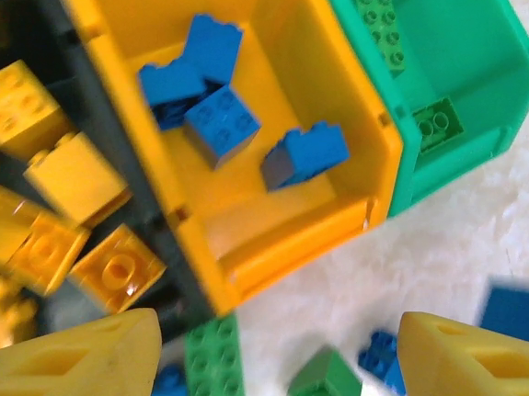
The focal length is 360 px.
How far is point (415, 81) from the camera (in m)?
0.29
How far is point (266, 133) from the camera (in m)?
0.25
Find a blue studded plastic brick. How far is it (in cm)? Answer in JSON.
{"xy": [212, 47], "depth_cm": 21.5}
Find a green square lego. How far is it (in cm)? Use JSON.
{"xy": [375, 7], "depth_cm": 26.8}
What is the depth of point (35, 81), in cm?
20.6
